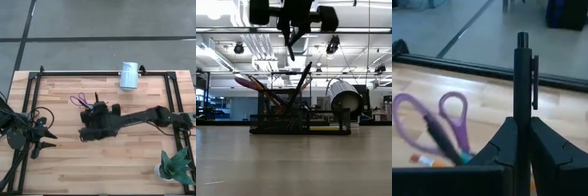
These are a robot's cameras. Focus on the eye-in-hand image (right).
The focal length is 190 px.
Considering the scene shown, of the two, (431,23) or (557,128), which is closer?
(557,128)

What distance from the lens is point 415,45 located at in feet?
7.637

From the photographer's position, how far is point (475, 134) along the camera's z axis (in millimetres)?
374

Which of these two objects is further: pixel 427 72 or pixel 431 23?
pixel 431 23

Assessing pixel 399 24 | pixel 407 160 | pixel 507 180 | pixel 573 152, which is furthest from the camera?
pixel 399 24

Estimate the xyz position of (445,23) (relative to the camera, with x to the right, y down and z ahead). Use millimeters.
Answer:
(-605, -1021, 2707)

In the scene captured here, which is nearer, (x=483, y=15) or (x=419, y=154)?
(x=419, y=154)

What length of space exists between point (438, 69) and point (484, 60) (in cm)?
161.7

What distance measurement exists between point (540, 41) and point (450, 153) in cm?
235.1

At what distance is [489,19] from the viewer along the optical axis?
2787 mm

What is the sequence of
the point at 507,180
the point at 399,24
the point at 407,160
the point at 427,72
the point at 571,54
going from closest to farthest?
the point at 507,180 < the point at 407,160 < the point at 427,72 < the point at 571,54 < the point at 399,24

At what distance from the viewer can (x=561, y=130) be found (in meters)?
0.366

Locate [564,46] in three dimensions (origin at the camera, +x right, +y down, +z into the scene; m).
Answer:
(0.893, -0.609, 2.231)

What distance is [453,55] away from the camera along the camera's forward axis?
215.5 centimetres

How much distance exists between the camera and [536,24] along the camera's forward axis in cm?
265.5

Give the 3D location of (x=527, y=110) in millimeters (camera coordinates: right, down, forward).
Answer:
(20, 6, 102)

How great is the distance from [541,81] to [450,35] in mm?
2250

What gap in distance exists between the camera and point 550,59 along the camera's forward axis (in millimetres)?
2068

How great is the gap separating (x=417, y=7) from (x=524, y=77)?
11.263ft

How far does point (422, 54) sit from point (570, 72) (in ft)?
5.246

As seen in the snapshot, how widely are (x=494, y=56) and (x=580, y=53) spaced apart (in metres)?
0.982

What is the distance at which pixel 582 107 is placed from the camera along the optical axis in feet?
1.316

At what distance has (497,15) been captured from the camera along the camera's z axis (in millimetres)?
2883
